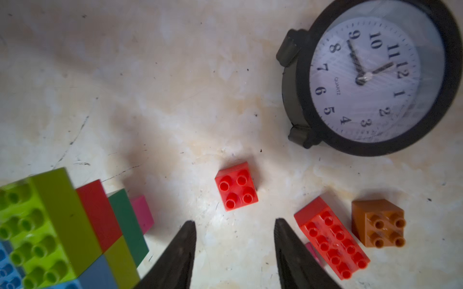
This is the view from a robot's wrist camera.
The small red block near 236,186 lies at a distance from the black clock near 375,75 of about 13.4 cm.
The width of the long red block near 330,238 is 3.1 cm.
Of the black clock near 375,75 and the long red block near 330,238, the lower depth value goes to the black clock.
